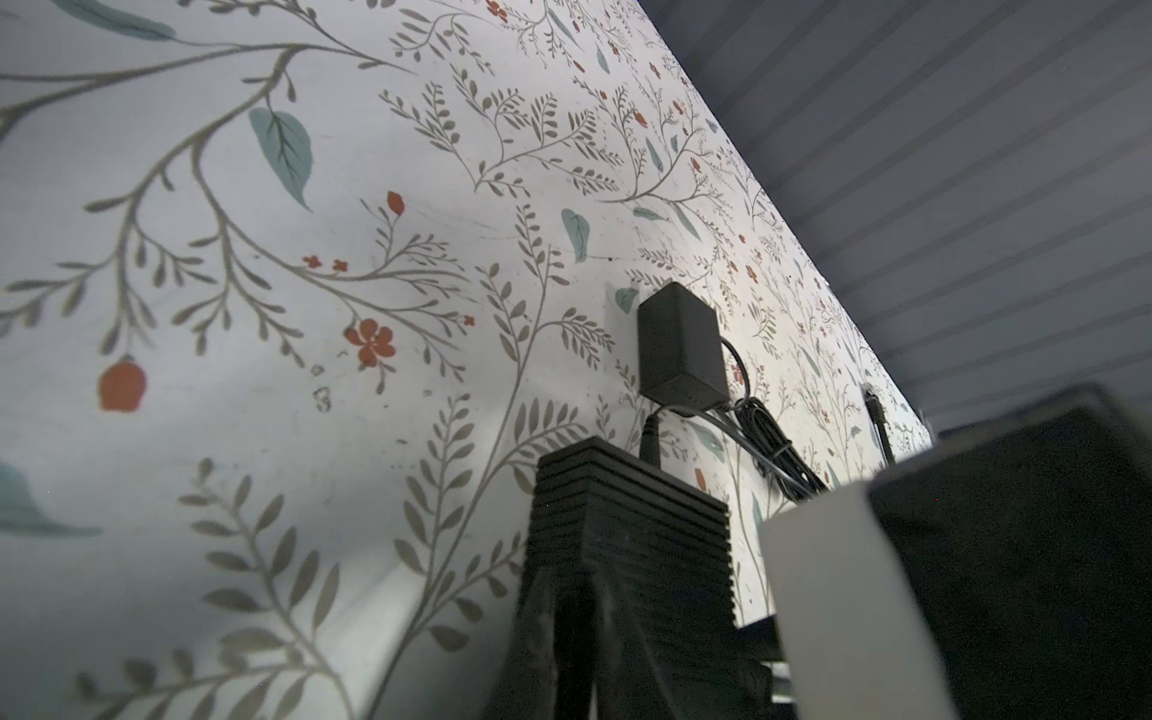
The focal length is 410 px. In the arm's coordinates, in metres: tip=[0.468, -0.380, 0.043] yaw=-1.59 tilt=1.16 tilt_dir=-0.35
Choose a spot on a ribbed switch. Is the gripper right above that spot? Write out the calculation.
Ribbed switch: at (630, 529)
Where the gripper would land: (573, 593)
Error right in the image: about 0.020 m
Error up in the image: about 0.015 m
Image right, in the arm's axes = (cos(yaw), sin(yaw)) = (cos(-1.59), sin(-1.59)) = (-0.019, -1.000)
Image up, in the arm's axes = (-sin(yaw), cos(yaw)) = (1.000, -0.019)
Move = error right * image right + error up * image up = 0.020 * (-0.019, -1.000) + 0.015 * (1.000, -0.019) = (0.015, -0.020) m
Target = tip + move = (0.468, -0.380) + (0.015, -0.020) = (0.483, -0.400) m
Length of the move = sqrt(0.015^2 + (-0.020)^2) = 0.025 m
Lined up (within 0.02 m)? 0.025 >= 0.02, so no
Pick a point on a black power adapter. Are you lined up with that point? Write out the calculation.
Black power adapter: at (678, 349)
Where the gripper would land: (573, 593)
Error right in the image: about 0.057 m
Error up in the image: about 0.088 m
Image right, in the arm's axes = (cos(yaw), sin(yaw)) = (cos(-1.59), sin(-1.59)) = (-0.019, -1.000)
Image up, in the arm's axes = (-sin(yaw), cos(yaw)) = (1.000, -0.019)
Move = error right * image right + error up * image up = 0.057 * (-0.019, -1.000) + 0.088 * (1.000, -0.019) = (0.087, -0.059) m
Target = tip + move = (0.468, -0.380) + (0.087, -0.059) = (0.555, -0.439) m
Length of the move = sqrt(0.087^2 + (-0.059)^2) = 0.105 m
Lined up (within 0.02 m)? 0.105 >= 0.02, so no
